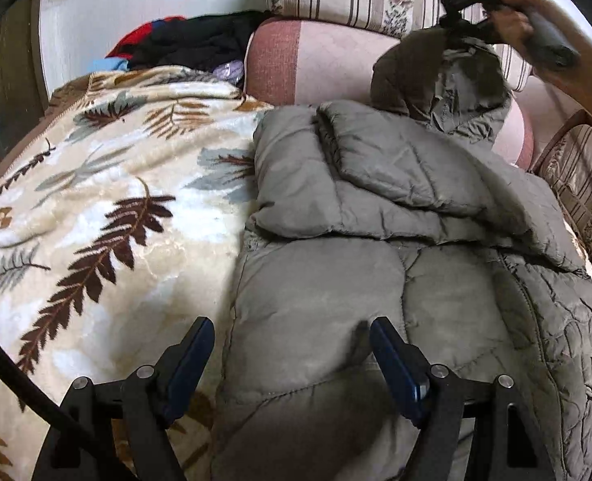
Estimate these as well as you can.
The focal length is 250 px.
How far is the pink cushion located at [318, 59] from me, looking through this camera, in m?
about 0.383 m

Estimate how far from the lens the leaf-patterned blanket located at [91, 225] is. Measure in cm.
about 16.4 cm

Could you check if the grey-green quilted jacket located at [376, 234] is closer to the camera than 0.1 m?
no

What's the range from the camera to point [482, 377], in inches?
about 3.9 in

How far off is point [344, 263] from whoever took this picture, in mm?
about 146 mm

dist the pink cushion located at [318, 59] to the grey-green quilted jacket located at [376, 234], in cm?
about 40.8 cm

